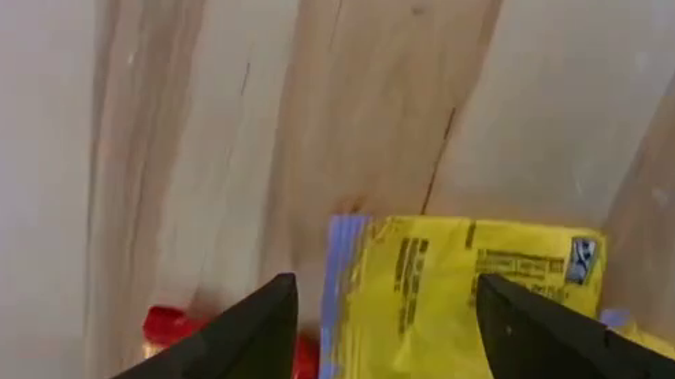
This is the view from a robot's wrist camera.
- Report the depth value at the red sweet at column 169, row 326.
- 0.120m.
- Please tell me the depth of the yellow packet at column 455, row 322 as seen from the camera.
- 0.111m.
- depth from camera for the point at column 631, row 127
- The depth is 0.107m.
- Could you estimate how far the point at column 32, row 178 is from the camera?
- The depth is 0.114m.
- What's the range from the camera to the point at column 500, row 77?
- 0.104m.
